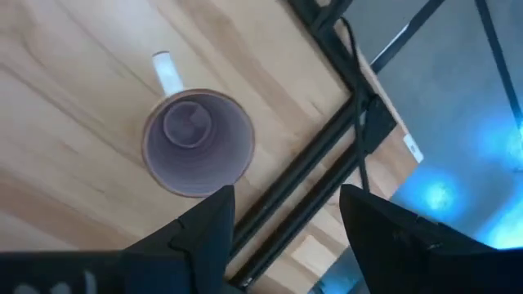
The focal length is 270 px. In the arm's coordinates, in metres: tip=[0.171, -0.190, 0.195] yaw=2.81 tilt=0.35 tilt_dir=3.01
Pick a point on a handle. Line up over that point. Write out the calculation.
Handle: pixel (167, 74)
Going straight down, the gripper lands at: (210, 115)
Error right in the image: about -0.041 m
Error up in the image: about 0.044 m
Image right, in the arm's axes = (cos(yaw), sin(yaw)) = (cos(2.81), sin(2.81)) = (-0.946, 0.326)
Image up, in the arm's axes = (-sin(yaw), cos(yaw)) = (-0.326, -0.946)
Move = error right * image right + error up * image up = -0.041 * (-0.946, 0.326) + 0.044 * (-0.326, -0.946) = (0.024, -0.055) m
New position = tip + move = (0.171, -0.190) + (0.024, -0.055) = (0.195, -0.245) m
Length of the move = sqrt(0.024^2 + (-0.055)^2) = 0.060 m
Lined up before moving (within 0.02 m)? 0.060 >= 0.02, so no
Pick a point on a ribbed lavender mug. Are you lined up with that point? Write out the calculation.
Ribbed lavender mug: pixel (198, 131)
Going straight down, the gripper lands at: (210, 115)
Error right in the image: about -0.013 m
Error up in the image: about -0.018 m
Image right, in the arm's axes = (cos(yaw), sin(yaw)) = (cos(2.81), sin(2.81)) = (-0.946, 0.326)
Image up, in the arm's axes = (-sin(yaw), cos(yaw)) = (-0.326, -0.946)
Move = error right * image right + error up * image up = -0.013 * (-0.946, 0.326) + (-0.018) * (-0.326, -0.946) = (0.018, 0.013) m
New position = tip + move = (0.171, -0.190) + (0.018, 0.013) = (0.189, -0.177) m
Length of the move = sqrt(0.018^2 + 0.013^2) = 0.022 m
Lined up (within 0.02 m)? 0.022 >= 0.02, so no
